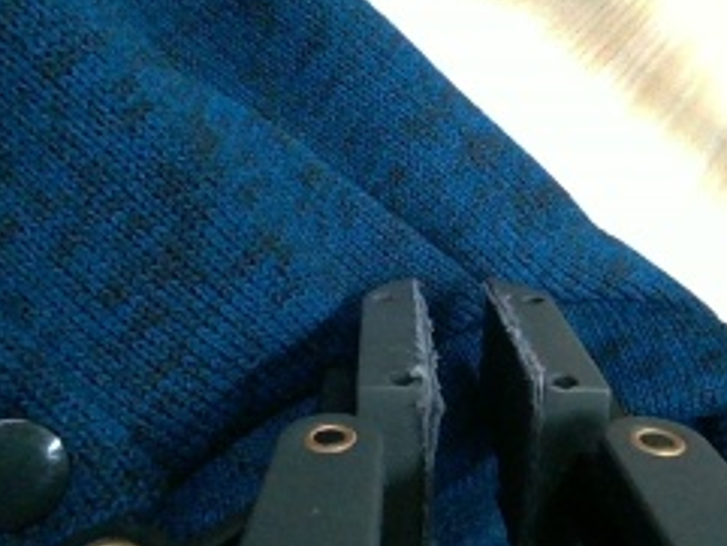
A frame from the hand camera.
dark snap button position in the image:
(4, 472)
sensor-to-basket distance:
Not in view.
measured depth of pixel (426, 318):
9.5 centimeters.
